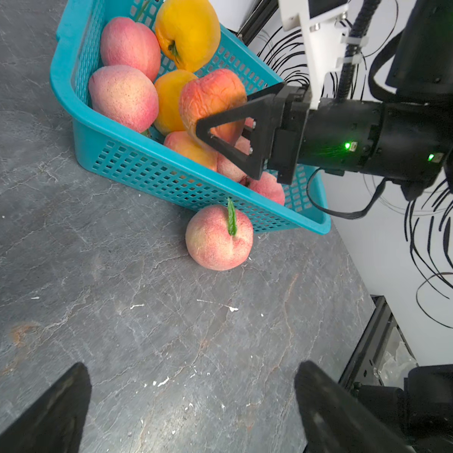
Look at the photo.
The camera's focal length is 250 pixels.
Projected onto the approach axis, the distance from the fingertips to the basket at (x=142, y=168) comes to 0.19m.
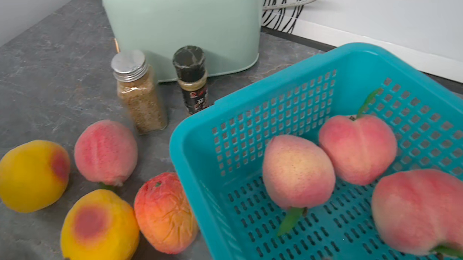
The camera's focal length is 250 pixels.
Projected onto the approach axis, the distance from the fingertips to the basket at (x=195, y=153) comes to 0.15m.
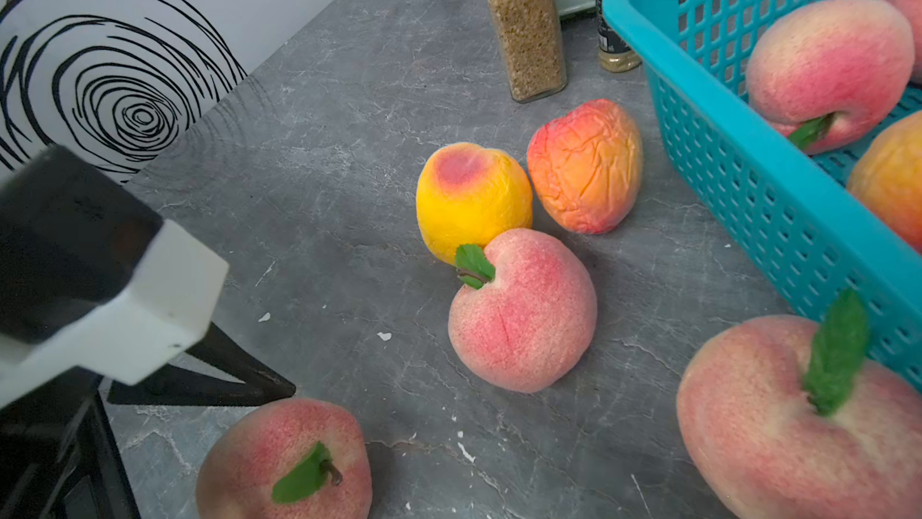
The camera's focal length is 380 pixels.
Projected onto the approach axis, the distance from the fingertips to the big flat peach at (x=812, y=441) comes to 0.03m.
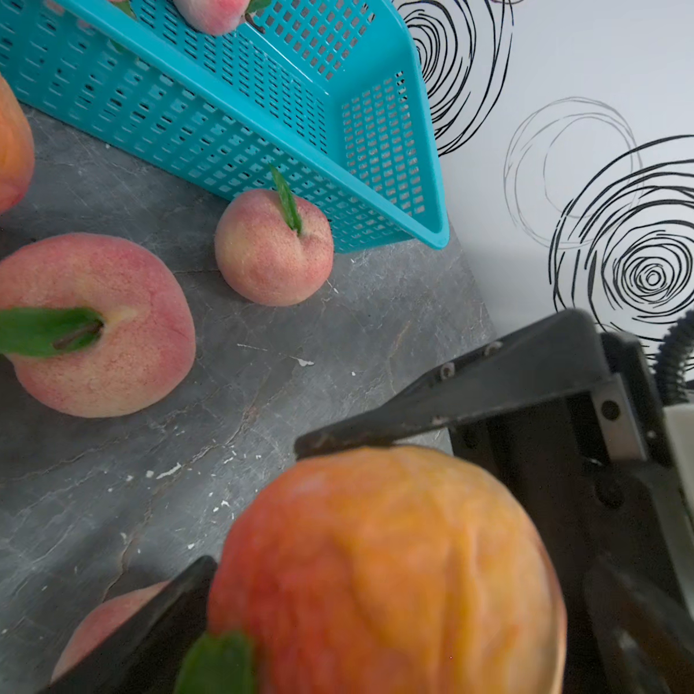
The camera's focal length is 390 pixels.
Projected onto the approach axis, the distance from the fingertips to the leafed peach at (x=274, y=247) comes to 0.18m.
